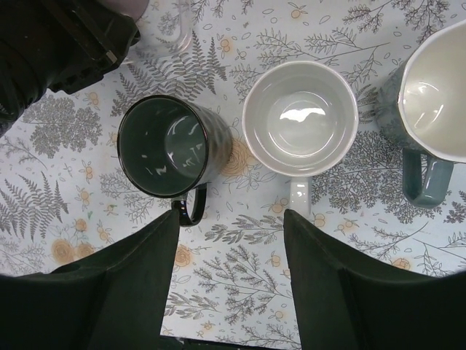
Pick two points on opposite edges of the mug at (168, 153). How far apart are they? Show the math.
Real size ~ 9.0 cm
Opposite edges: (149, 194), (192, 103)
Size in pixels = sqrt((192 - 149)**2 + (194 - 103)**2) = 101 px
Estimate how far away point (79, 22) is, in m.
0.214
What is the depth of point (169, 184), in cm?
28.6
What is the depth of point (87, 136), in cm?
37.3
